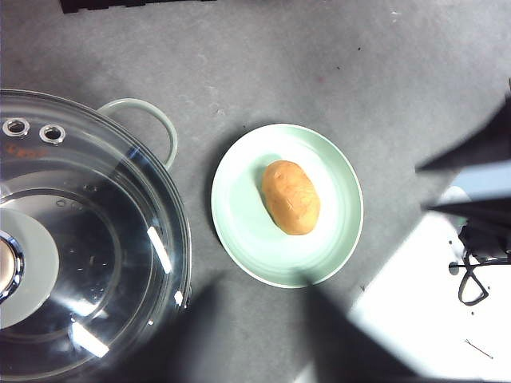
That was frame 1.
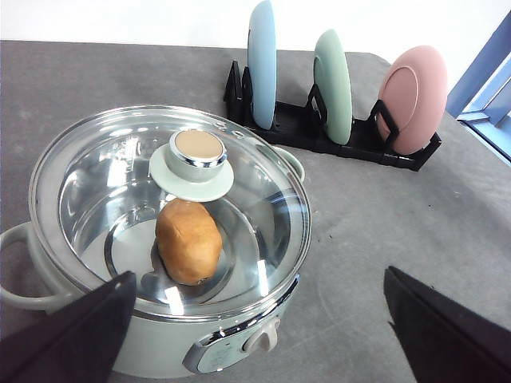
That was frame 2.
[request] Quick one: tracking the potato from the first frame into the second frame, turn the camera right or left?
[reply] left
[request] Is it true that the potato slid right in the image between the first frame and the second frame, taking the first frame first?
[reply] no
